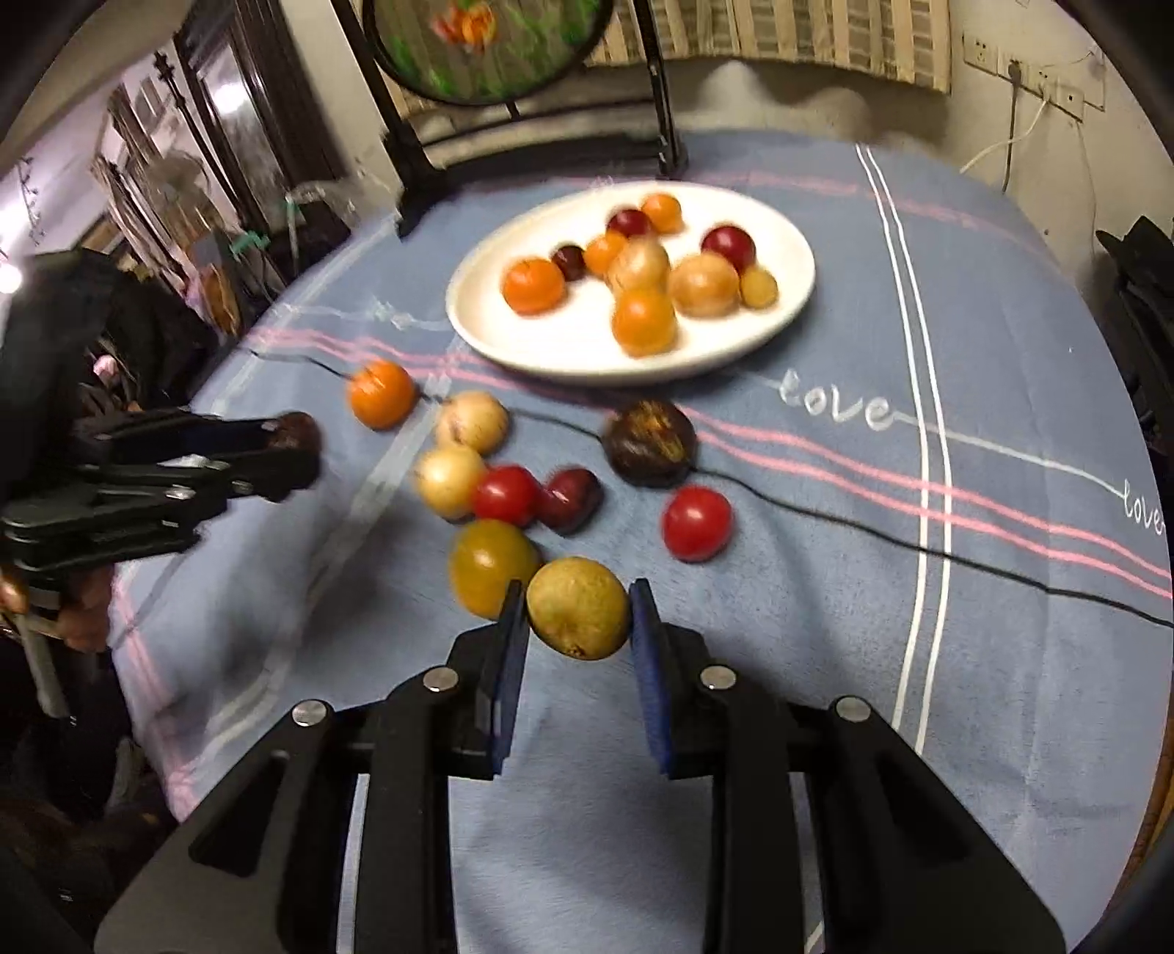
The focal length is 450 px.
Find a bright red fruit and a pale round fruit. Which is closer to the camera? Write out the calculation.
Bright red fruit: pixel (507, 494), depth: about 20.6 cm
Pale round fruit: pixel (577, 604), depth: about 10.4 cm
Compare the depths: 10.4 < 20.6
Answer: pale round fruit
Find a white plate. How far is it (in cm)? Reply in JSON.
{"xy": [569, 343], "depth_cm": 27.8}
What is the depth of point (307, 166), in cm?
105.9
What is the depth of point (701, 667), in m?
0.083
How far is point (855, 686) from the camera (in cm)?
14.1
